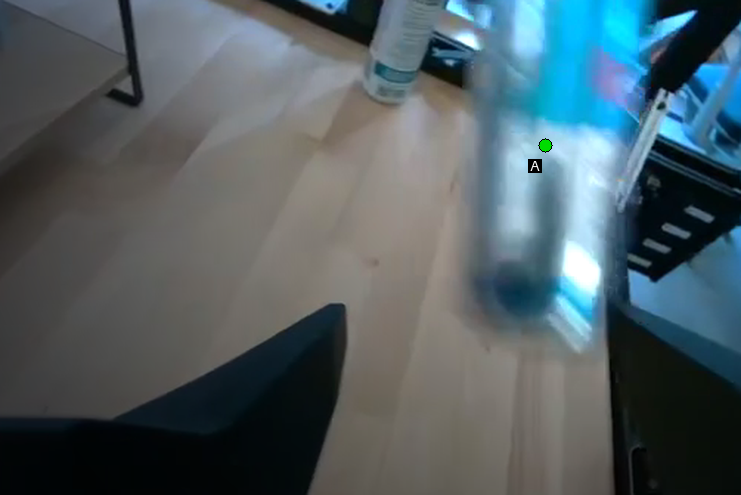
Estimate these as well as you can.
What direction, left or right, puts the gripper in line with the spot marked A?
right
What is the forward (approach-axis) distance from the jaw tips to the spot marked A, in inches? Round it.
2
